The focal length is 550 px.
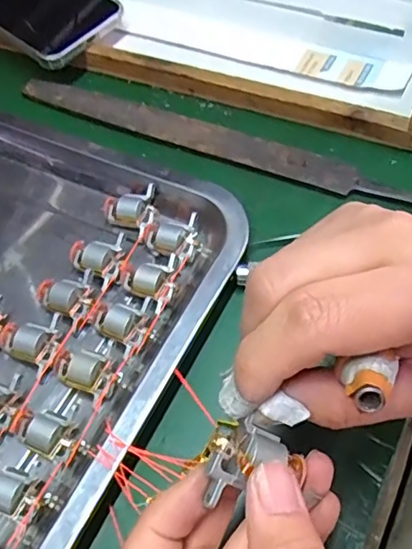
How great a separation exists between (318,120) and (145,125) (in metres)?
0.115

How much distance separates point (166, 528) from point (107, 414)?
119mm

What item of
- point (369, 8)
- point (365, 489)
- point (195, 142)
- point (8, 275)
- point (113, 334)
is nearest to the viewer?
point (365, 489)

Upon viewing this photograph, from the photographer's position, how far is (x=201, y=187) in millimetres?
320

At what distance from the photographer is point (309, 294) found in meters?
0.149

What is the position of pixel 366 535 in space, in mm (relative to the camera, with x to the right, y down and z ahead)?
(69, 111, 232)

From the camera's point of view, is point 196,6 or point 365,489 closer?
point 365,489

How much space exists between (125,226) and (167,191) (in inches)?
1.28

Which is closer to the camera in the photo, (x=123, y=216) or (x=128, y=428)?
(x=128, y=428)

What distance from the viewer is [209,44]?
437mm

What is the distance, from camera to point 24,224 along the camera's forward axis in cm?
34.0

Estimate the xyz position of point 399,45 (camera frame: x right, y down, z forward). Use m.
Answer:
(0.133, -0.157, 0.367)

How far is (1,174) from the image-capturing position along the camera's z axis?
366mm

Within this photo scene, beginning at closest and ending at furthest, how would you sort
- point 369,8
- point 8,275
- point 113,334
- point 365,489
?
point 365,489, point 113,334, point 8,275, point 369,8

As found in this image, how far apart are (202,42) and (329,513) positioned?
37.3 centimetres

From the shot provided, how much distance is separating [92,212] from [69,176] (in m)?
0.032

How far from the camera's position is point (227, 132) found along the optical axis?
1.163 feet

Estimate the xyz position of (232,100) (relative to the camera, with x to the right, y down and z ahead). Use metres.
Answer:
(0.018, -0.119, 0.373)

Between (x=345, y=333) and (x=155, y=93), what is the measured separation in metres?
0.300

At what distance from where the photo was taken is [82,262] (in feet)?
1.006

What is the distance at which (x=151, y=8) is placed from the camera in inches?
17.20

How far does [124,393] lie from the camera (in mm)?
280
